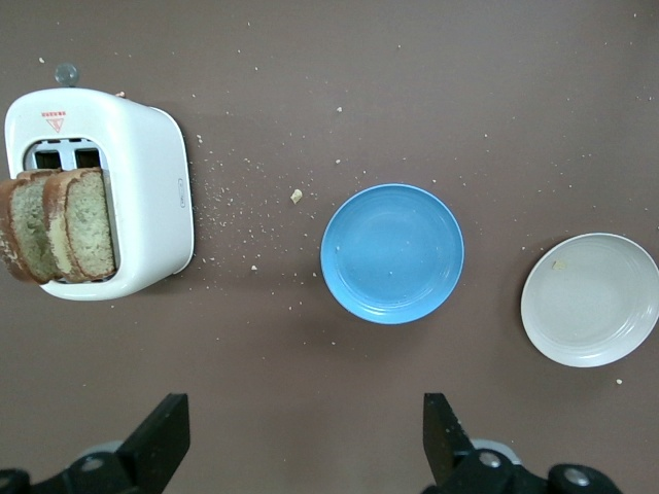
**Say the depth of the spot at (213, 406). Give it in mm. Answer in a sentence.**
From where the picture was taken, the spot at (213, 406) is about 623 millimeters away.

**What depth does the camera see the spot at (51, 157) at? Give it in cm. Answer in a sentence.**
Looking through the camera, the spot at (51, 157) is about 41.7 centimeters away.

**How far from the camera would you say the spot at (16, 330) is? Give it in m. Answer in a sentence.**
The distance from the camera to the spot at (16, 330) is 0.607 meters.

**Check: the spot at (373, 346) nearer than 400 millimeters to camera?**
No.

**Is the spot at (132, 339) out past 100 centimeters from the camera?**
No.

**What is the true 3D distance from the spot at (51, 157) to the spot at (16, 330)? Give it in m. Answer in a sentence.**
distance from the spot at (51, 157) to the spot at (16, 330) is roughly 0.347 meters

